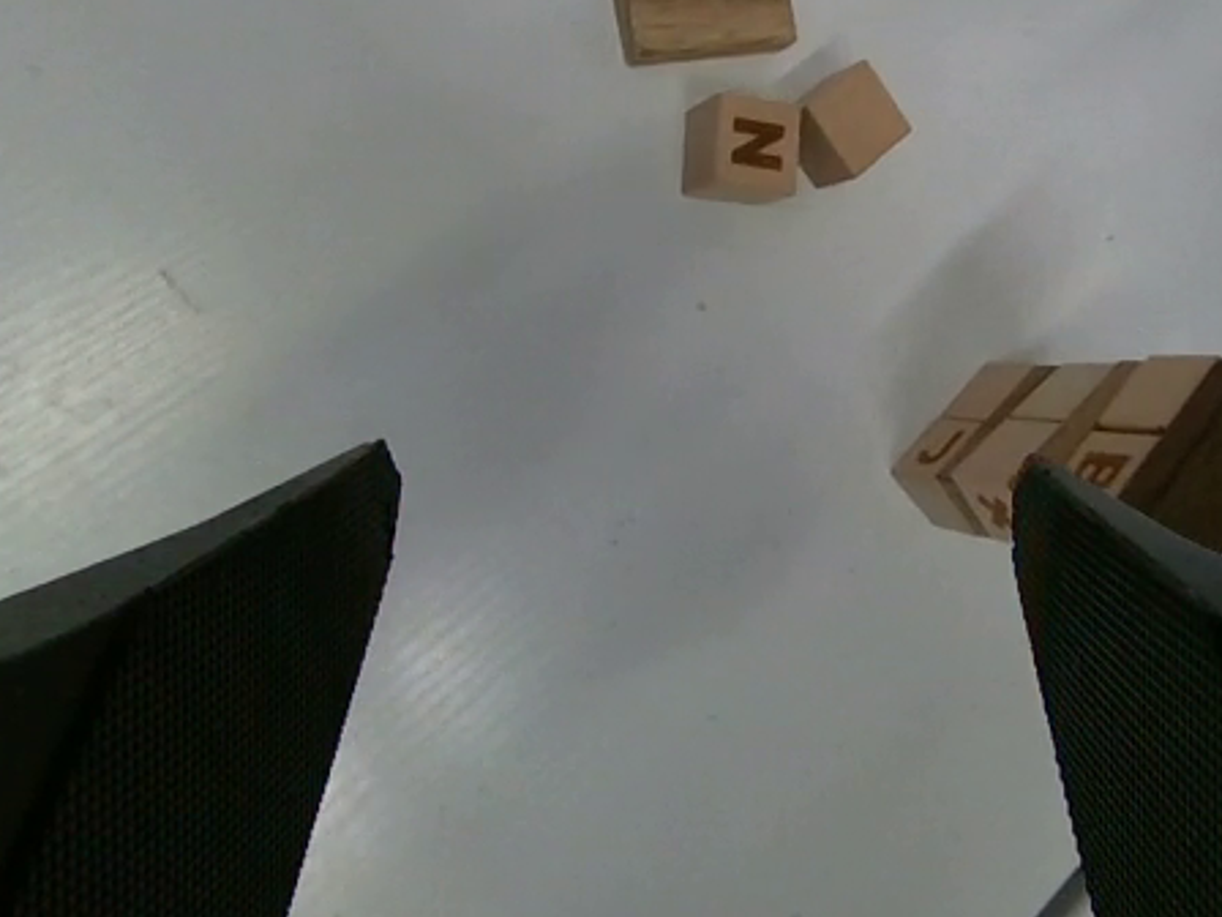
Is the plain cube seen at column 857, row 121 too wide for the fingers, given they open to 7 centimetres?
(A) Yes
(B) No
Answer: (B) No
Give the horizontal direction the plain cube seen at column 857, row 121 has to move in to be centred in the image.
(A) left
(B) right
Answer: (A) left
